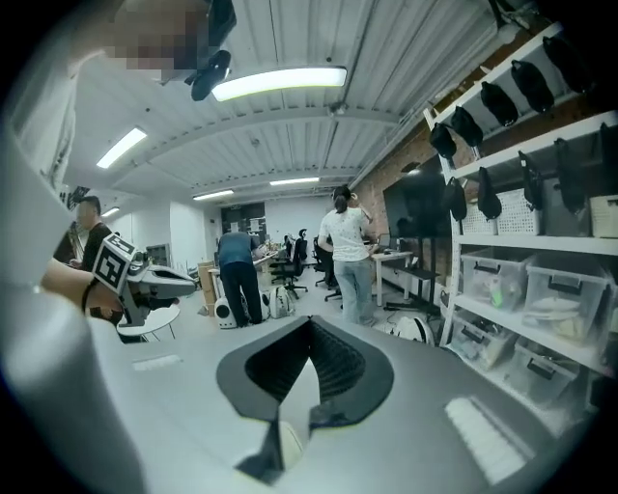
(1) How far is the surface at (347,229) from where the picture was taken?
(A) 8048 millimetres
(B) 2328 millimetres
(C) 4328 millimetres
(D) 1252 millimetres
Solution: D
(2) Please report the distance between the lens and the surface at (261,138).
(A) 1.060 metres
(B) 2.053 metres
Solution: B
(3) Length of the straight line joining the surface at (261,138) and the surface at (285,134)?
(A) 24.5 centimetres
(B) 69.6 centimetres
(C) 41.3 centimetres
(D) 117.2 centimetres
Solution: C
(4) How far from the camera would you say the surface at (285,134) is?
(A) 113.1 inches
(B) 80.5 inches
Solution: B
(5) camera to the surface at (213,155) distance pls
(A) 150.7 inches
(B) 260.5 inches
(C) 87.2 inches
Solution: C
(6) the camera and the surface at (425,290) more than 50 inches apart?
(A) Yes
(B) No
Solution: A
